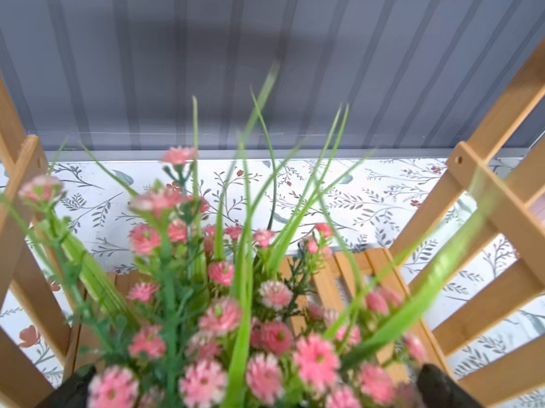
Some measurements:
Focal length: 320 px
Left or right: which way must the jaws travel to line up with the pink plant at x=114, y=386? For the pink plant at x=114, y=386, it's left.
